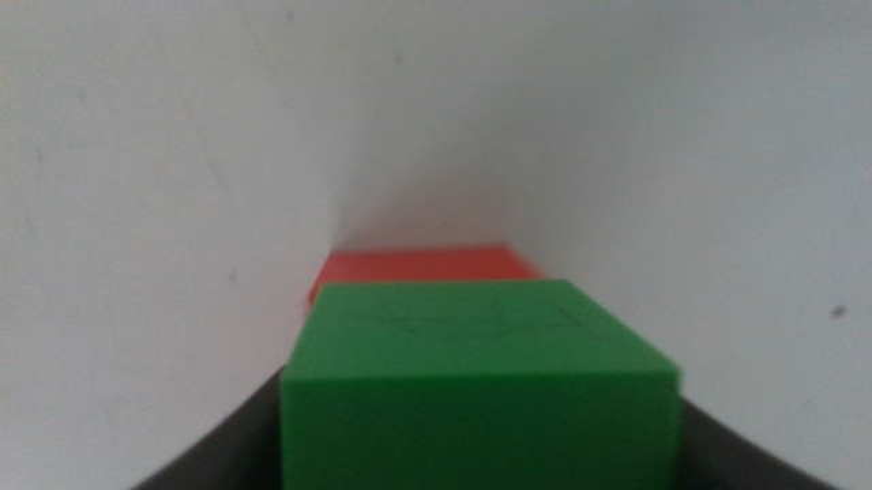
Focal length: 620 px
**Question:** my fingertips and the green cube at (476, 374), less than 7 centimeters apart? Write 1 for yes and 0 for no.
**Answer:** 1

